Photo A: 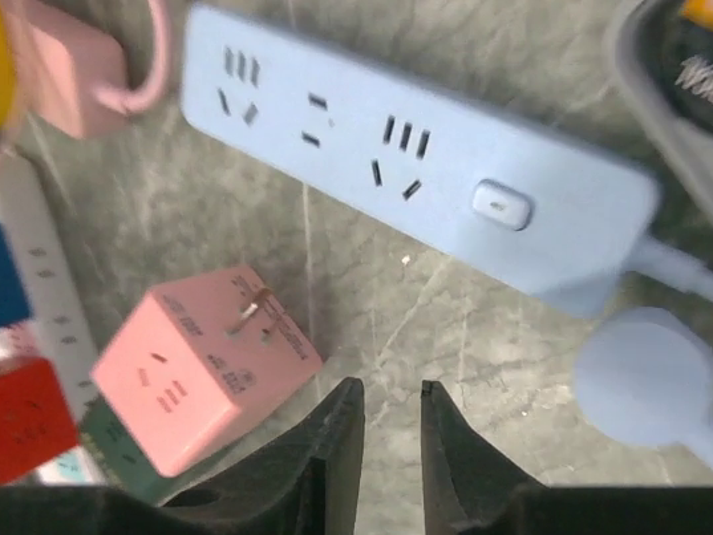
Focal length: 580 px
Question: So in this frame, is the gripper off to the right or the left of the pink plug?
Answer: right

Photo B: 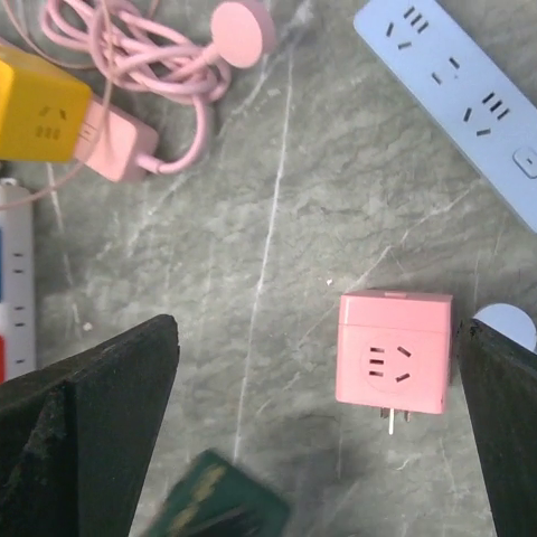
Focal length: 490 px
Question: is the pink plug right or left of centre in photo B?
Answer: right

